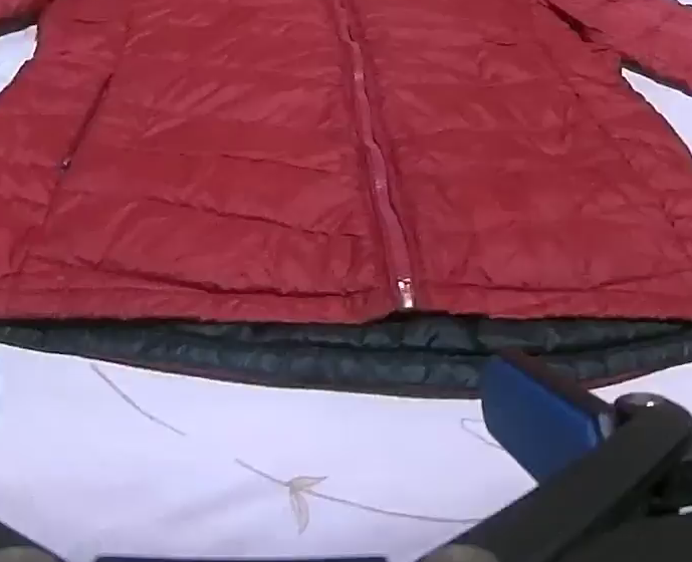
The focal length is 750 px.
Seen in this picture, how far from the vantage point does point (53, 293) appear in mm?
321

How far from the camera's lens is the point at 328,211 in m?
0.373

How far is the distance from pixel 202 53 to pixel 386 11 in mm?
169

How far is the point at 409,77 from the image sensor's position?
49.2 centimetres

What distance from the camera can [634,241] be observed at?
39.8 centimetres

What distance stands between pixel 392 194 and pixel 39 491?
0.230 meters

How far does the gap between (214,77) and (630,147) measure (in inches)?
11.13

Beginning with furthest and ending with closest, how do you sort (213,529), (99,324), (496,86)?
(496,86) > (99,324) > (213,529)

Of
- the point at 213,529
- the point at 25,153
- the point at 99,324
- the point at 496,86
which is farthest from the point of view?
the point at 496,86

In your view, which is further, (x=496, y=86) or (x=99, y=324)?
(x=496, y=86)

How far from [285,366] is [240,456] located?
0.045 metres

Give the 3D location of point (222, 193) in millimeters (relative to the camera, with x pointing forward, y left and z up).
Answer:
(376, 63, 44)

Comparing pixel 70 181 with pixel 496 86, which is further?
pixel 496 86

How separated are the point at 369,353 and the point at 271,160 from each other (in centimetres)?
13.1

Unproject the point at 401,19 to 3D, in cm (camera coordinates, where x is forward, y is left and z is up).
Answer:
(56.4, -4.6, 20.3)

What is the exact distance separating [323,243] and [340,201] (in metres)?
0.033

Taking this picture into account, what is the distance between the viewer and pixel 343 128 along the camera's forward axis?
1.432ft

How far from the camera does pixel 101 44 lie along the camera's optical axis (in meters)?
0.483

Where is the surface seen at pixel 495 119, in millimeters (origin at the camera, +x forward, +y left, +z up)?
(474, -98, 102)

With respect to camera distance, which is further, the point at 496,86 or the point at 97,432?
the point at 496,86

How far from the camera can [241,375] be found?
0.322 metres

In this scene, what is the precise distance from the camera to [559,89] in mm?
522

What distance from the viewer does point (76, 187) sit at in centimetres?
37.1
